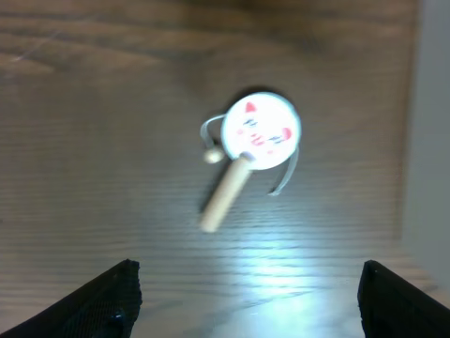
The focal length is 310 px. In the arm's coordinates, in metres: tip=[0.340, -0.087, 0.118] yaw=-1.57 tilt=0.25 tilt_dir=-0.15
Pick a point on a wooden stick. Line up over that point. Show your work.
Wooden stick: pixel (225, 195)
Going straight down, the gripper lands at: (238, 183)
Offset right in the image ≈ -0.008 m
Offset up in the image ≈ -0.009 m
Image right, in the arm's axes = (cos(yaw), sin(yaw)) = (cos(-1.57), sin(-1.57)) = (0.001, -1.000)
Image up, in the arm's axes = (-sin(yaw), cos(yaw)) = (1.000, 0.001)
Move = offset right × image right + offset up × image up = -0.008 × (0.001, -1.000) + (-0.009) × (1.000, 0.001) = (-0.009, 0.008) m
Goal = tip + move = (0.340, -0.087) + (-0.009, 0.008) = (0.331, -0.079) m
Length of the move = √((-0.009)² + 0.008²) = 0.012 m
Lined up already (within 0.02 m)? 0.012 < 0.02, so yes
